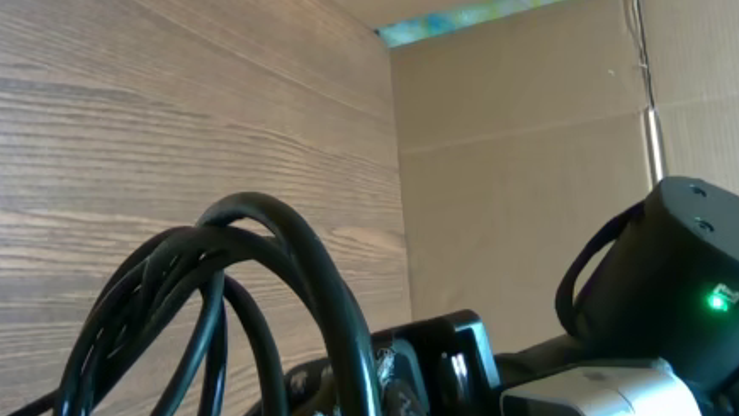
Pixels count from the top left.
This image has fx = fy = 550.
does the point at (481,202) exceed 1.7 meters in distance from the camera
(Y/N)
N
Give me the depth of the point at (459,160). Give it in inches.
about 39.3 inches
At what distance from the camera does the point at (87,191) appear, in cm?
about 47.9 centimeters
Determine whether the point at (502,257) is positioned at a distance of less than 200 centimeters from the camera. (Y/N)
Y
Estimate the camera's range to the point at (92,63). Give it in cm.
about 49.8 centimeters
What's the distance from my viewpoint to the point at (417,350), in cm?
about 17.2 centimeters
